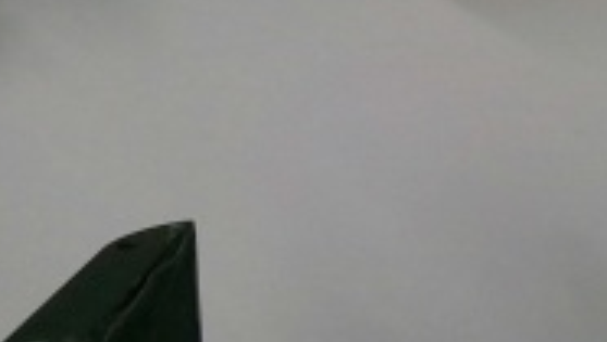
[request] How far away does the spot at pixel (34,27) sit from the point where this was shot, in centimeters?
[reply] 32.3 centimeters
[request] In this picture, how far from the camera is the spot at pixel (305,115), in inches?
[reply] 9.7 inches
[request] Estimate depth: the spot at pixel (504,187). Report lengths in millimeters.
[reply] 204 millimeters
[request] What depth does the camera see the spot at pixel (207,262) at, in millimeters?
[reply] 211 millimeters
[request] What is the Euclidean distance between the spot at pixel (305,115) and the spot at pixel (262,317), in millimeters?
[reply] 80 millimeters
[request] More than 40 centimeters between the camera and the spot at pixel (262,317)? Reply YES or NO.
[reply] NO
